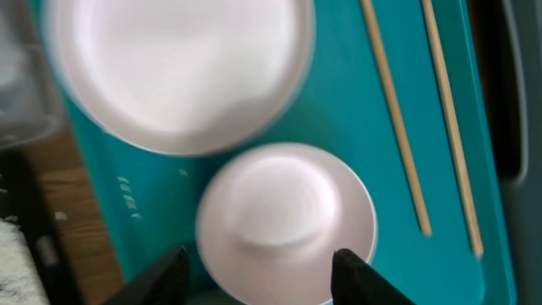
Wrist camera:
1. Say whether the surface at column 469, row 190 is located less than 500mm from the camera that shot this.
Yep
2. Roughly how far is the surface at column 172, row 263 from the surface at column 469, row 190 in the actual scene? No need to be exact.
About 25cm apart.
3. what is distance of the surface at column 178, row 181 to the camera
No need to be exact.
Somewhere near 25cm.
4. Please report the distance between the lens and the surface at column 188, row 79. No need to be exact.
The depth is 24cm.
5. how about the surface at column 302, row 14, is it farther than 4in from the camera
Yep
